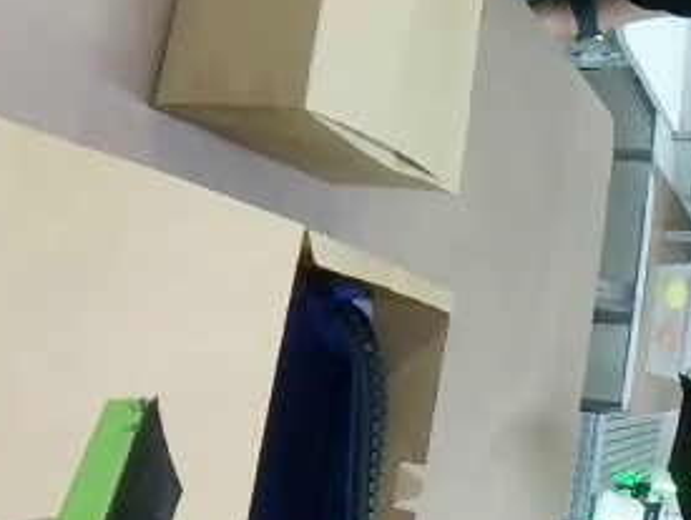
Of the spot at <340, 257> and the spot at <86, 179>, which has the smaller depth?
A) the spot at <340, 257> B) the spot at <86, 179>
B) the spot at <86, 179>
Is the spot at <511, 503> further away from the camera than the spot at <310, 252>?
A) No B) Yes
B) Yes
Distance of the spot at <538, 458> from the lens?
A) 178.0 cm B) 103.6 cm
B) 103.6 cm
